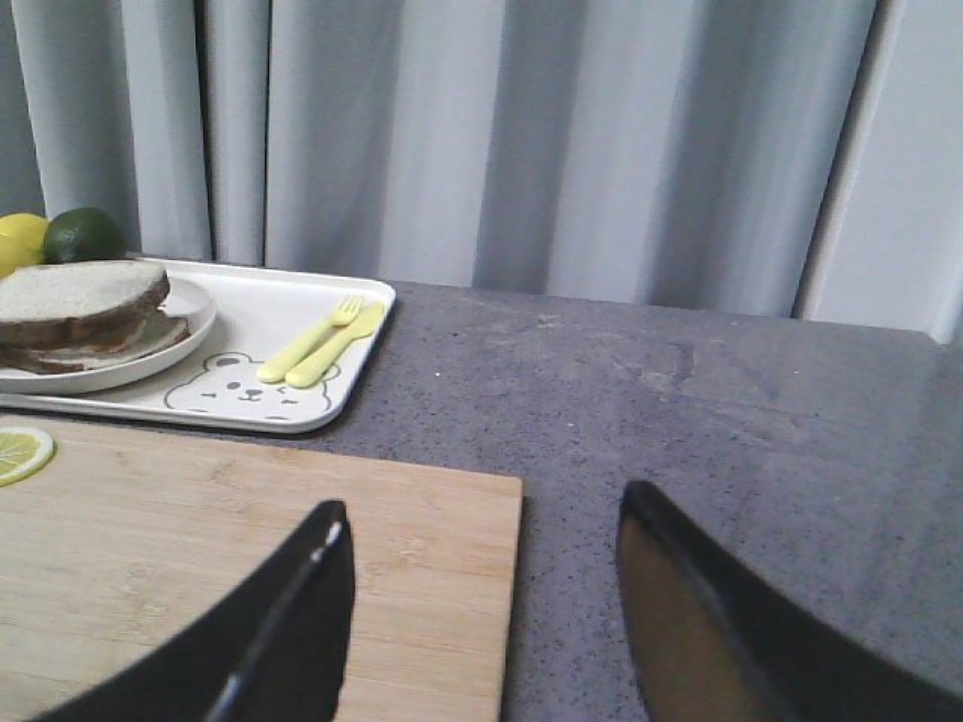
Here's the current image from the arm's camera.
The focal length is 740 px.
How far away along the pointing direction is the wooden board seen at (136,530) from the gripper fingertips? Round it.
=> 9 in.
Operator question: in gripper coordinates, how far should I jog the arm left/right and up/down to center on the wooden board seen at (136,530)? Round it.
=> 7 in left / 6 in down.
